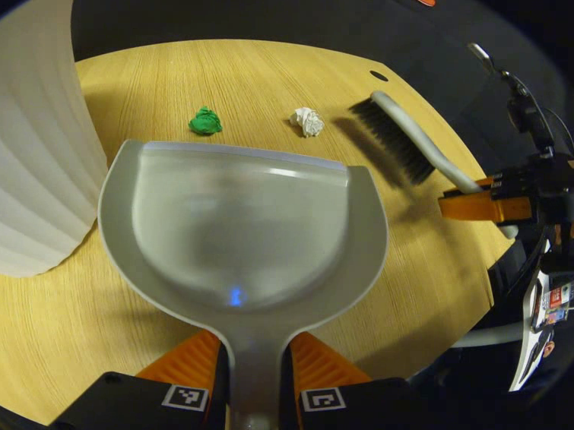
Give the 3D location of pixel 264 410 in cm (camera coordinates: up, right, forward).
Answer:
(-9.7, -0.5, 7.3)

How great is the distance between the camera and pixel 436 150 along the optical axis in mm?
219

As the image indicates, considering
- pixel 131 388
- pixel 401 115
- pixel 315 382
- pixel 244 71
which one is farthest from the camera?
pixel 244 71

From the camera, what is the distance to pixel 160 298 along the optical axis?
106 mm

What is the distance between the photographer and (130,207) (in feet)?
0.44

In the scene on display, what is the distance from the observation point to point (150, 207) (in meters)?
0.14

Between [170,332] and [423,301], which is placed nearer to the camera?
[170,332]

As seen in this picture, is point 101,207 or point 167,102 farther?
point 167,102

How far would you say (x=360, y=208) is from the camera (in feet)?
0.58

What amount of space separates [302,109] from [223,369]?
26.7 cm

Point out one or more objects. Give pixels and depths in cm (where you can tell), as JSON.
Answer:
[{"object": "dustpan", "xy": [240, 231], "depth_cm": 15.7}, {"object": "counter", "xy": [16, 330]}]

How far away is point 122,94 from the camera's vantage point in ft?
0.73

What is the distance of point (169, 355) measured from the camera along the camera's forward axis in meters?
0.08

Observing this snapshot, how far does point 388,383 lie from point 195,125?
246 mm

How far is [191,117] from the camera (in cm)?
23.2

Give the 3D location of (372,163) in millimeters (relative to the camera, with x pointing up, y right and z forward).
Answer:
(72, 107, 283)

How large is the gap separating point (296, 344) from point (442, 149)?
0.48 metres

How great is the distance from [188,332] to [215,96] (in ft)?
0.94
